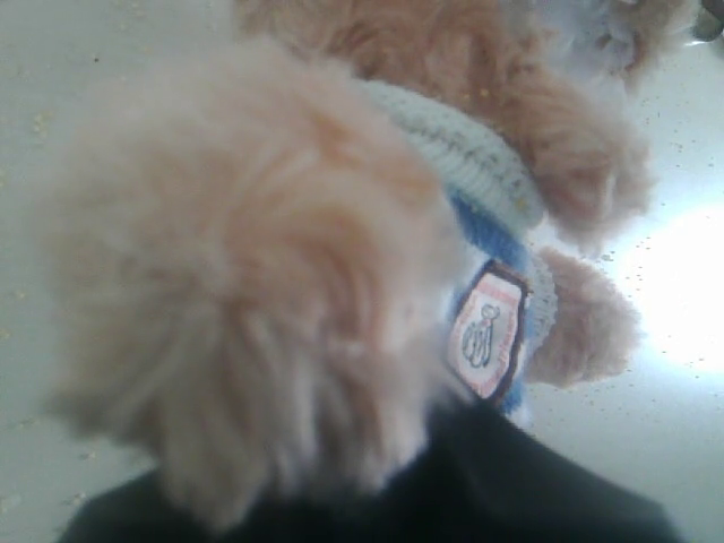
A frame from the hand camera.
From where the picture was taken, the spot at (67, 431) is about 175 millimetres away.
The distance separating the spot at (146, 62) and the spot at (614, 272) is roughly 312 millimetres.
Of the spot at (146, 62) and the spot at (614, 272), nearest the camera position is the spot at (146, 62).
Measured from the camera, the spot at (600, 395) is 353 millimetres away.
